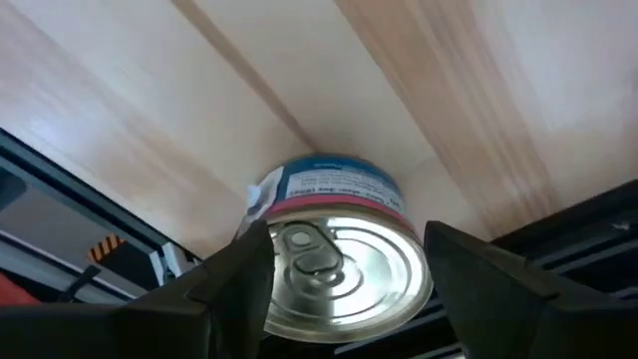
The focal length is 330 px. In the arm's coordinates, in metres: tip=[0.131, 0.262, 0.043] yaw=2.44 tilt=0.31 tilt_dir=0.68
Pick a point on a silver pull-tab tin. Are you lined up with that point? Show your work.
Silver pull-tab tin: pixel (344, 269)
Spot straight below the gripper: (354, 232)
Error right in the picture ≈ -0.003 m
Error up in the picture ≈ -0.020 m
Picture right, in the arm's axes = (cos(yaw), sin(yaw)) = (cos(2.44), sin(2.44)) = (-0.764, 0.645)
Picture up, in the arm's axes = (-sin(yaw), cos(yaw)) = (-0.645, -0.764)
Move = error right × picture right + error up × picture up = -0.003 × (-0.764, 0.645) + (-0.020) × (-0.645, -0.764) = (0.015, 0.013) m
New position = tip + move = (0.131, 0.262) + (0.015, 0.013) = (0.146, 0.275) m
Distance to move = √(0.015² + 0.013²) = 0.01985 m
Lined up (within 0.02 m)? 0.01985 < 0.02, so yes
